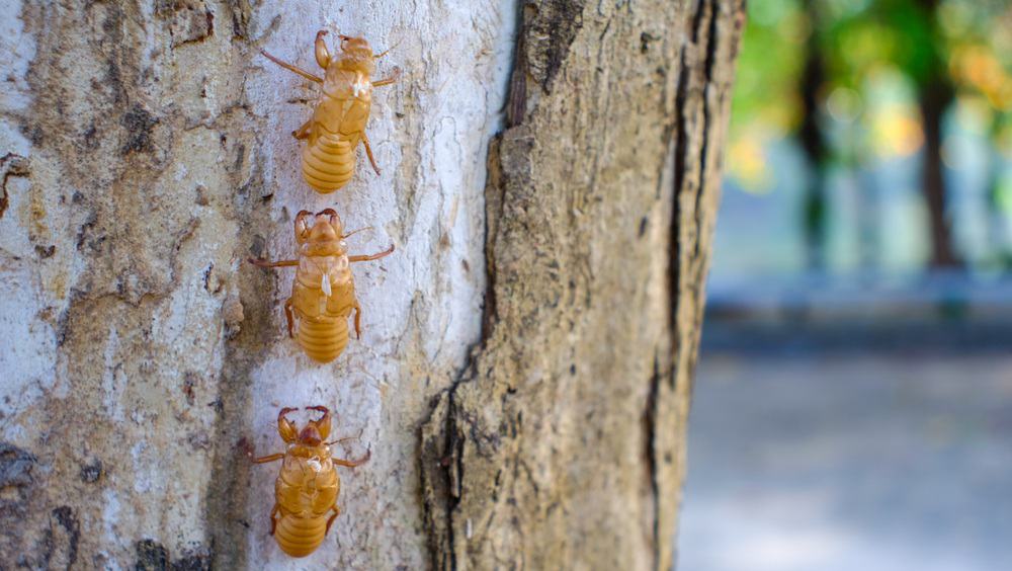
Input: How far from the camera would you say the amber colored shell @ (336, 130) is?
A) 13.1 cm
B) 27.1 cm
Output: B
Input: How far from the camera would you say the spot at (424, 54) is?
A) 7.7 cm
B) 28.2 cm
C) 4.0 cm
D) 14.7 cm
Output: B
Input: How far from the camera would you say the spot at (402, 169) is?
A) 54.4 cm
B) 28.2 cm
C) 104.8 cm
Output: B
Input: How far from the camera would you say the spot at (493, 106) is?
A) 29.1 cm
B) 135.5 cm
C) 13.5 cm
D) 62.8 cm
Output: A
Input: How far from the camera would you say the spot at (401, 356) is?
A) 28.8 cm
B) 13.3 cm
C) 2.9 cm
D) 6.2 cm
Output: A
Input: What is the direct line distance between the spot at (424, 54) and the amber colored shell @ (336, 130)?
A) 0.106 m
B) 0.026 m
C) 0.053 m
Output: B
